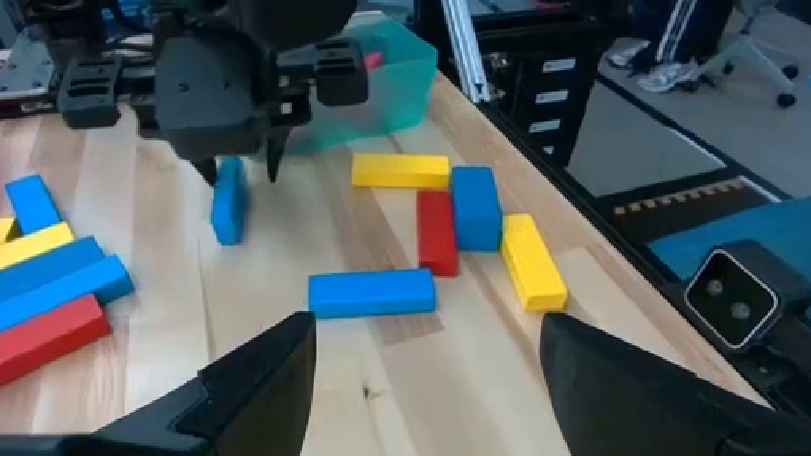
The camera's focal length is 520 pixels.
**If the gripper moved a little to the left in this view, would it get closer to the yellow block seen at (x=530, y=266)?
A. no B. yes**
A. no

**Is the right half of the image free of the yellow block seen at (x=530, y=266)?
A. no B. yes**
A. no

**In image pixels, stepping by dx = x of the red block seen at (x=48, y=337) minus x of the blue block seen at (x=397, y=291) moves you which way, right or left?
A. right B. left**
B. left

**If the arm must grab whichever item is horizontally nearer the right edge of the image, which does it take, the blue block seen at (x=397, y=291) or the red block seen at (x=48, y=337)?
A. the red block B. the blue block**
B. the blue block

